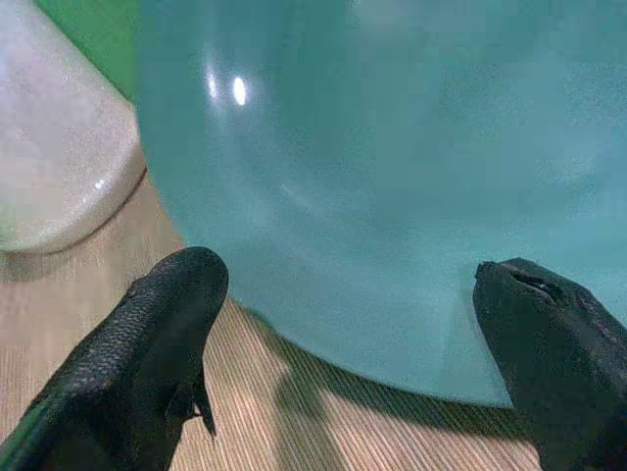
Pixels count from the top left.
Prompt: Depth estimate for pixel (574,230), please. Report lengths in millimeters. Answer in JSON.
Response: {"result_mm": 107}

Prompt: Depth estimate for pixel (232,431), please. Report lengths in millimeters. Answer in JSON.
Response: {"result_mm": 131}

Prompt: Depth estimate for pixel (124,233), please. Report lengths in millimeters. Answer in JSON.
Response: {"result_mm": 207}

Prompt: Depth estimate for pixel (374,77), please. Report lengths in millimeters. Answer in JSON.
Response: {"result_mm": 146}

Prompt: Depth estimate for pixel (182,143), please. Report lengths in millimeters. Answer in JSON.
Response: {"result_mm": 160}

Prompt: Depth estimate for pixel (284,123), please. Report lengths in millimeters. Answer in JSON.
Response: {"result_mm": 160}

